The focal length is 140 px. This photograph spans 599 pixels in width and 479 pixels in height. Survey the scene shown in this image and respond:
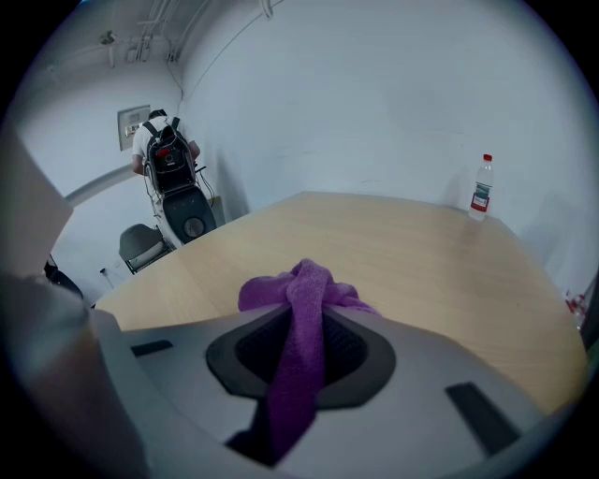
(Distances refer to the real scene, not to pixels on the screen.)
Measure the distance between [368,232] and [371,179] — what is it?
406 millimetres

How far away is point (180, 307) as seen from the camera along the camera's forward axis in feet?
0.59

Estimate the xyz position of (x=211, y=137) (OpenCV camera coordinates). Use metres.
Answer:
(-0.965, -1.027, 1.151)

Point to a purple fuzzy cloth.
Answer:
[281,292]

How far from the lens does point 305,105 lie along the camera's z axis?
0.59 meters

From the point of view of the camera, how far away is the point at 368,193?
2.110 feet

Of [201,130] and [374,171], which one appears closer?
[374,171]

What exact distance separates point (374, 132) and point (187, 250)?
2.740 ft

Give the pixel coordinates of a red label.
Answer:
[482,187]

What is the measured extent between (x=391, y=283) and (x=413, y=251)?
11.4 cm

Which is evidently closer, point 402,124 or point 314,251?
point 314,251

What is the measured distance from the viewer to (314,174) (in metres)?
0.76

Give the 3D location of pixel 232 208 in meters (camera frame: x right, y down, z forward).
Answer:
(-0.775, -0.288, 1.425)

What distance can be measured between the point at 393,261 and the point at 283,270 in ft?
0.67

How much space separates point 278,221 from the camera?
46.0 cm

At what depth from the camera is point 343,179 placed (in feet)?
2.24

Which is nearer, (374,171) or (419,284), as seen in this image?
(419,284)

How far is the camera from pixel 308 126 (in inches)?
25.44

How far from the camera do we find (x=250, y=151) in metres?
0.95
